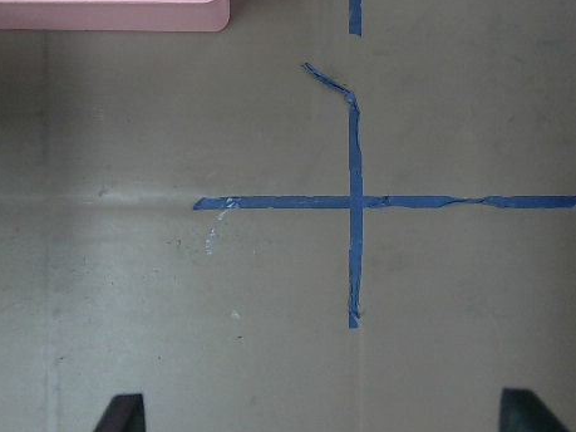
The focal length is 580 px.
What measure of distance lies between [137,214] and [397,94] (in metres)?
0.232

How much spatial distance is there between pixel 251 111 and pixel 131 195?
4.72 inches

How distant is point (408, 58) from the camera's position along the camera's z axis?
0.467m

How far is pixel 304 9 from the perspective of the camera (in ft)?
1.531

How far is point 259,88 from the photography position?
470 mm

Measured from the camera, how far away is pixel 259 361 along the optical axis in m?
0.478

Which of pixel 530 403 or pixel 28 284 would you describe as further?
pixel 28 284

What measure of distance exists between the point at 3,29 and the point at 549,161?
0.452 metres

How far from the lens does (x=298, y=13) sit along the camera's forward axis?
467mm

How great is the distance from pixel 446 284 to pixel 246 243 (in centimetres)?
16.4

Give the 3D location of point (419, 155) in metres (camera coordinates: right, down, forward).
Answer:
(0.106, -0.049, 0.471)

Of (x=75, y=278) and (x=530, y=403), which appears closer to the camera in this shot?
(x=530, y=403)

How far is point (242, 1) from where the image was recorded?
46.7 cm

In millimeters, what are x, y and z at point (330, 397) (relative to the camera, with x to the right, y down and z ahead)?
(34, 147, 479)

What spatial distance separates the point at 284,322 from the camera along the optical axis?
477mm

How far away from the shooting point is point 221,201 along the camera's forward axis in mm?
474

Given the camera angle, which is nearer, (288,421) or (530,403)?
(530,403)

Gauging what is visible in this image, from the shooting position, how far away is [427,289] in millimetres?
475

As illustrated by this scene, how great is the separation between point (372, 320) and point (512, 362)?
0.117 meters

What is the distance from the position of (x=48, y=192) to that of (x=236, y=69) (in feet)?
0.604

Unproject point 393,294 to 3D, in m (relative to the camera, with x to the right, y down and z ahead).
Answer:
(0.085, 0.063, 0.475)
